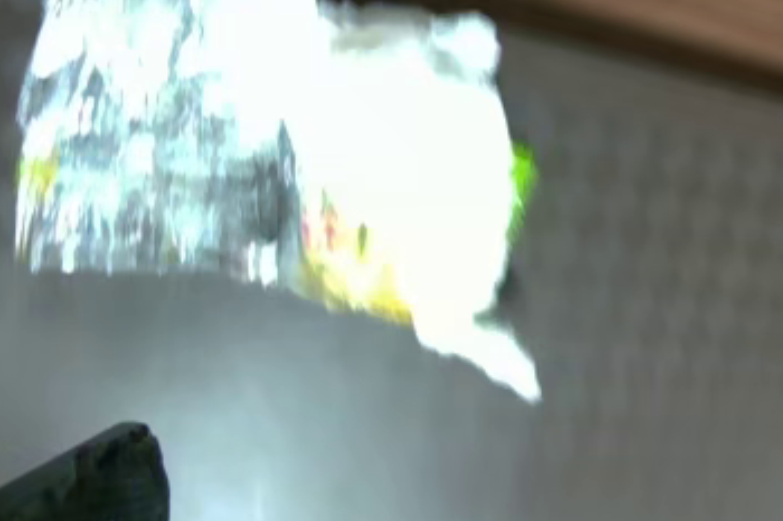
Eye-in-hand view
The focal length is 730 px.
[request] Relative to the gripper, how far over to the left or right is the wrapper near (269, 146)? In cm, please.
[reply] 5.4 cm to the left
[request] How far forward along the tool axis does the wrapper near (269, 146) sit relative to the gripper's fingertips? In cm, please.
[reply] 9.1 cm
